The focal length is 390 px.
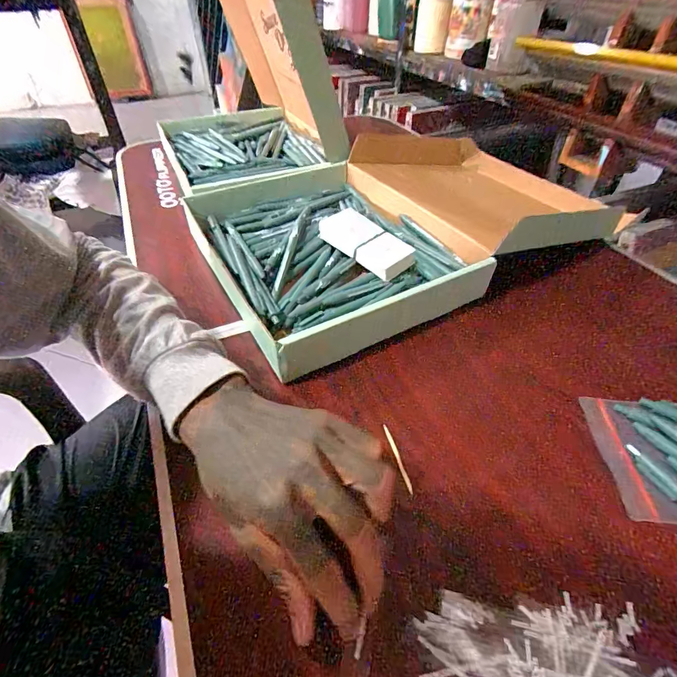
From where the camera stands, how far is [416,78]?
3.365ft

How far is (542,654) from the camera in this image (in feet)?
0.759

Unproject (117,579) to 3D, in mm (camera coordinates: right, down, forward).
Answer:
(-225, 242, 410)

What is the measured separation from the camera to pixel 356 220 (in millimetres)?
461

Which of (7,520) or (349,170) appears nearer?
(7,520)

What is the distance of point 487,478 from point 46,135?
1884 millimetres

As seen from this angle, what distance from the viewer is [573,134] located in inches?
26.75

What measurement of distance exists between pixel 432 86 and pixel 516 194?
0.514 metres

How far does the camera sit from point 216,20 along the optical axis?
1914 mm

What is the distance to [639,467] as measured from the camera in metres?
0.302

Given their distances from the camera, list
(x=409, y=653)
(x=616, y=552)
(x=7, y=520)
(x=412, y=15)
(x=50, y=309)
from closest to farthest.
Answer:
(x=409, y=653) < (x=616, y=552) < (x=50, y=309) < (x=7, y=520) < (x=412, y=15)

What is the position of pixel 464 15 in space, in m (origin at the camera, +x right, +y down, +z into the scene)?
(0.296, -0.762, 0.861)

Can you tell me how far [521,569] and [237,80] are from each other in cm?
226.9

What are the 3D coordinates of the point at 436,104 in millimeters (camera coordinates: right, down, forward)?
(257, -621, 981)

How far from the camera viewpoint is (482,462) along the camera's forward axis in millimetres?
309

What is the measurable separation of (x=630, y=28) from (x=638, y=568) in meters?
0.637

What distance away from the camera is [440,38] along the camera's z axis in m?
0.928

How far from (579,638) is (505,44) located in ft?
3.128

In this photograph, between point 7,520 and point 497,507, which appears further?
point 7,520

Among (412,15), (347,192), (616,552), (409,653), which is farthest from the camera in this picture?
(412,15)

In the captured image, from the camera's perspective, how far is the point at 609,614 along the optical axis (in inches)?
9.63

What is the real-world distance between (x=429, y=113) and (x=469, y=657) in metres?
1.123

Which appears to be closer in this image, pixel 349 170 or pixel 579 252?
pixel 579 252
